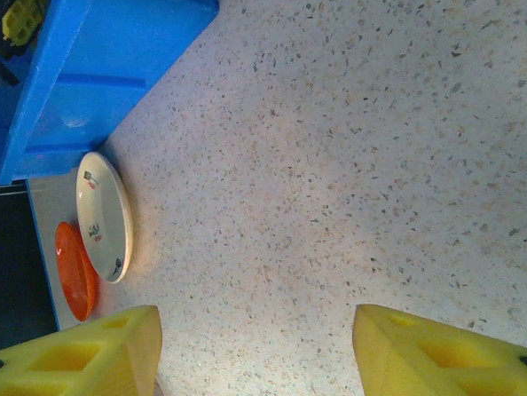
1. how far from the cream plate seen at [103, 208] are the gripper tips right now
Approximately 387 mm.
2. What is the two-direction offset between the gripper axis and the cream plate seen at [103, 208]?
187 mm to the left / 135 mm down.
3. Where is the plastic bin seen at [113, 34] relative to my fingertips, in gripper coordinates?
86 mm to the left / 66 mm up / 162 mm forward.
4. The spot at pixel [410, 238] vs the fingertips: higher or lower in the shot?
Higher.
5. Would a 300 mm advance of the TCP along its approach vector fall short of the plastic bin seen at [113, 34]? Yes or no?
No.
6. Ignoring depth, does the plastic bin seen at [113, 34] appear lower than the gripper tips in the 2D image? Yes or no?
No.
